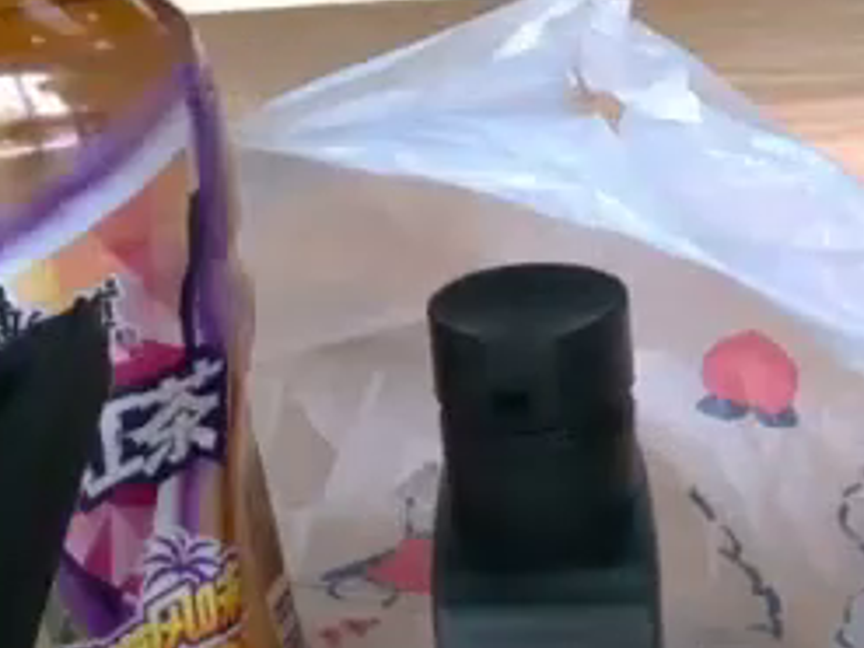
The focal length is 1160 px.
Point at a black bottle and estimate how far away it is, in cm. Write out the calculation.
Pixel: (543, 544)
Edge pixels: (435, 621), (658, 613)
Apparent size = √((658 − 435)² + (621 − 613)²) = 223 px
Real size ≈ 3.4 cm
Depth = focal length × real size / apparent size = 1160 × 3.4 / 223 = 17.7 cm
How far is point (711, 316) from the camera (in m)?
0.295
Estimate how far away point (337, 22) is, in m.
0.401
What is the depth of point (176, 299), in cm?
19.2
